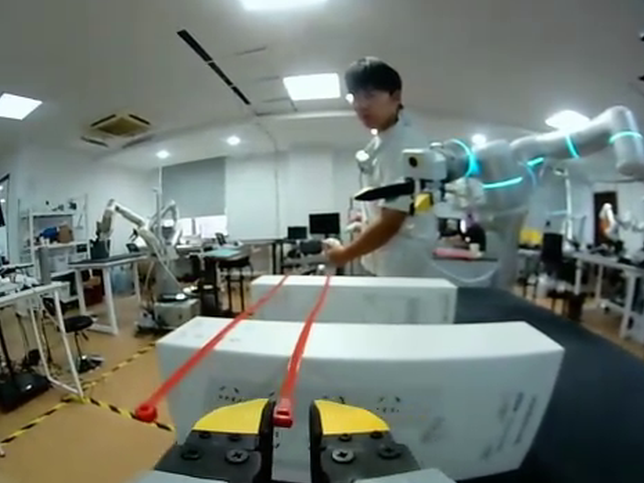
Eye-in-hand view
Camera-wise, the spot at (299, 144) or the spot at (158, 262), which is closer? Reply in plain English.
The spot at (158, 262) is the nearer one.
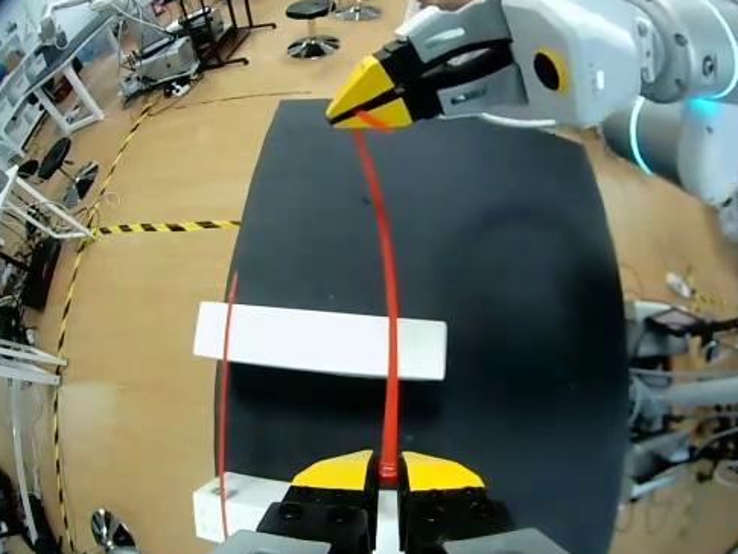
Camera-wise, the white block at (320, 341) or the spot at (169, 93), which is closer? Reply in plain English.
The white block at (320, 341) is the nearer one.
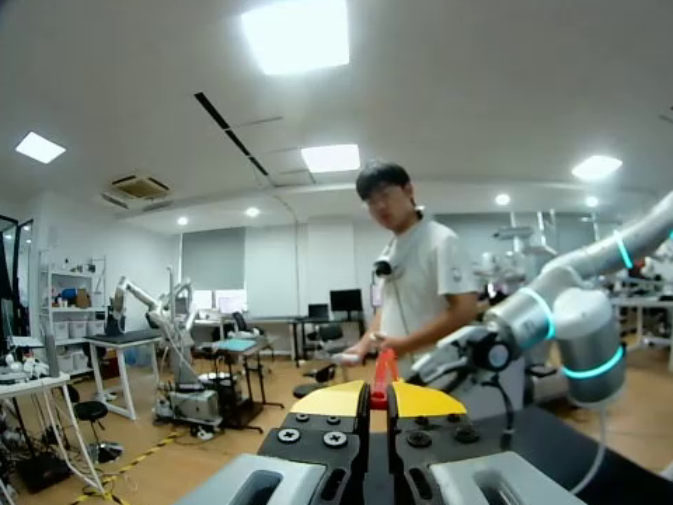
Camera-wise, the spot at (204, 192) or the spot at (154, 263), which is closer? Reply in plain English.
The spot at (204, 192) is the nearer one.
